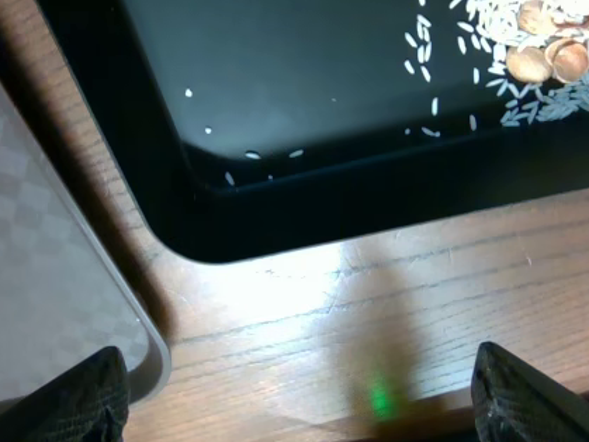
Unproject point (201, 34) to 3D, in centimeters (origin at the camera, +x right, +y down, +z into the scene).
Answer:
(-3.5, -7.0, 16.9)

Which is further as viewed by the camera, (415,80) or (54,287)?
(54,287)

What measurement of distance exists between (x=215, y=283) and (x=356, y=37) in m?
0.139

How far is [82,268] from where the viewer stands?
0.747ft

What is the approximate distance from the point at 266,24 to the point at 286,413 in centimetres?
23.8

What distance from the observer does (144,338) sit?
0.255 m

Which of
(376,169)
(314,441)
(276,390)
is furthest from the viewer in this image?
(314,441)

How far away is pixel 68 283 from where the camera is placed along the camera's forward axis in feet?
0.764

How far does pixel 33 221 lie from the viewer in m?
0.212

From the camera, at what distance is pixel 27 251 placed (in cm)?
22.1

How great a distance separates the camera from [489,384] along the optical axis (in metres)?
0.086

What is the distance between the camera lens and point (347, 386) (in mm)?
285

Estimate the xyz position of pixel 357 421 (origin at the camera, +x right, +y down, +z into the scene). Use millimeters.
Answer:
(42, 134, 305)

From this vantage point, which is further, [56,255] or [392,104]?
[56,255]

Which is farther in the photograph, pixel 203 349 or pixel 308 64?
pixel 203 349

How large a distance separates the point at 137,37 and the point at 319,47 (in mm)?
69

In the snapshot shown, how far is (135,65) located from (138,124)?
23 millimetres

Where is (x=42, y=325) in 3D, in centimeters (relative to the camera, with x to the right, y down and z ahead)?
(-13.8, 5.8, 24.8)

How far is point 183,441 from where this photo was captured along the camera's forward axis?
1.029 feet

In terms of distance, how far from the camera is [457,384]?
28.6 cm

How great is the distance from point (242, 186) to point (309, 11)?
0.254 ft

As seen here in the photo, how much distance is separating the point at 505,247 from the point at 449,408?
0.130 m

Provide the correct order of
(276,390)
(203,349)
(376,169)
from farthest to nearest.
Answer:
1. (276,390)
2. (203,349)
3. (376,169)
